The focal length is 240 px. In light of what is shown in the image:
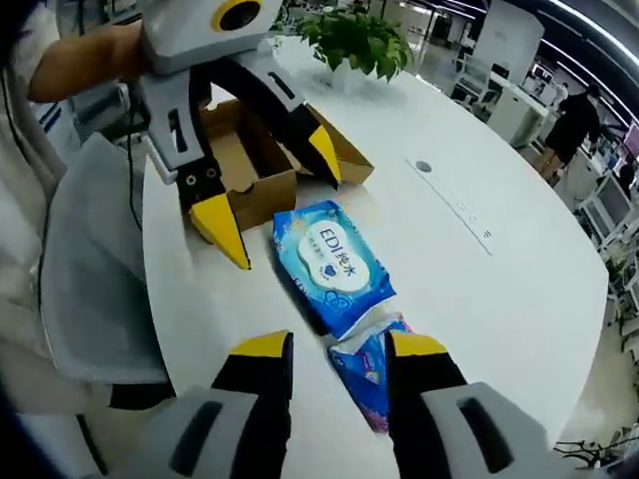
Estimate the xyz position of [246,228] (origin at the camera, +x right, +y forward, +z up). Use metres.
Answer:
(-0.115, 0.366, 0.017)

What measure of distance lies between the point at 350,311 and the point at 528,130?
134.65 inches

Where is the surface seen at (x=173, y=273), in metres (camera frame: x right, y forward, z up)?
(-0.223, 0.316, -0.054)

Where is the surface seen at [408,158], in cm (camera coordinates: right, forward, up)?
(20.9, 51.9, 19.2)

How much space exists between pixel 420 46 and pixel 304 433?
6237mm

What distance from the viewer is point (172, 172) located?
0.108 meters

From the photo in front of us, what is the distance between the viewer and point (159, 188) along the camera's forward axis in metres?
0.406

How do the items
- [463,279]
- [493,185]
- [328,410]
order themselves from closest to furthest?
1. [328,410]
2. [463,279]
3. [493,185]

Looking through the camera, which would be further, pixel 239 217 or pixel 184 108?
pixel 239 217

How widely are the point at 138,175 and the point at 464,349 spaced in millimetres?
2109

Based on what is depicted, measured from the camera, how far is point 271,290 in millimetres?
321

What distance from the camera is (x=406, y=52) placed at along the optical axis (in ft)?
1.905

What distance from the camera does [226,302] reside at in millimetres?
304

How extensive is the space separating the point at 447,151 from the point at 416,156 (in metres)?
0.126

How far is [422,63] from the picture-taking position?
3.676 metres

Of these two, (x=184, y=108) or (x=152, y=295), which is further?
(x=152, y=295)

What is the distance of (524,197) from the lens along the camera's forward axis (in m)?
0.508

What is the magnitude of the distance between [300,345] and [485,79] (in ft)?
11.227

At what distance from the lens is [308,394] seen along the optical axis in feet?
0.813

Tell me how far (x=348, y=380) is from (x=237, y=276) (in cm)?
20.3

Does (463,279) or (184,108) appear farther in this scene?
(463,279)

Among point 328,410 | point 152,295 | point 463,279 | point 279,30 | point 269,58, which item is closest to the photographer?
point 269,58

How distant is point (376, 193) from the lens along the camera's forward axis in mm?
440
